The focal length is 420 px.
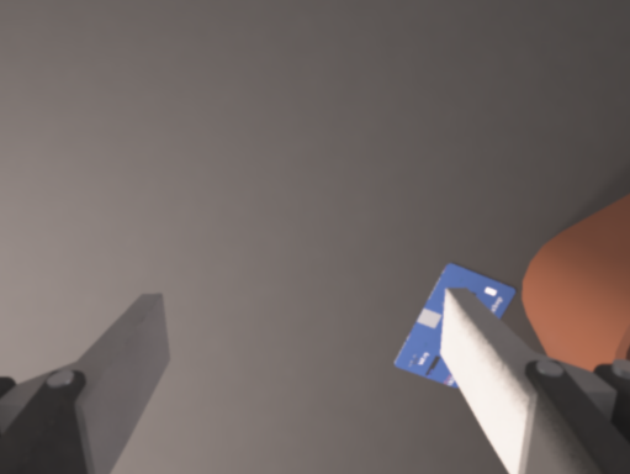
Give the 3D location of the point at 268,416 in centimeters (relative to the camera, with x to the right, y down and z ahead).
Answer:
(-3.5, 13.4, 32.0)

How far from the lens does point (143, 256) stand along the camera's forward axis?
10.93 inches

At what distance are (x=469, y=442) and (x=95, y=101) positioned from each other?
0.36 m

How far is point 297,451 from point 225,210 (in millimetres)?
196

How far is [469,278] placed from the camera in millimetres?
293

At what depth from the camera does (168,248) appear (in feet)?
0.91

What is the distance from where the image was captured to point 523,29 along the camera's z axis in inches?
9.76

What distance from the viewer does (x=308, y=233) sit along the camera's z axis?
0.28m

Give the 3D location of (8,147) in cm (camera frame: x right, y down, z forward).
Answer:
(-18.6, -5.4, 25.3)

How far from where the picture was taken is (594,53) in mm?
254

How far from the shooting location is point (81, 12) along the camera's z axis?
0.23 metres

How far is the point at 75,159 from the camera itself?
0.26 meters

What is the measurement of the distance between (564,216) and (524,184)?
0.04 m

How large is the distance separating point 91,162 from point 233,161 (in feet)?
0.28
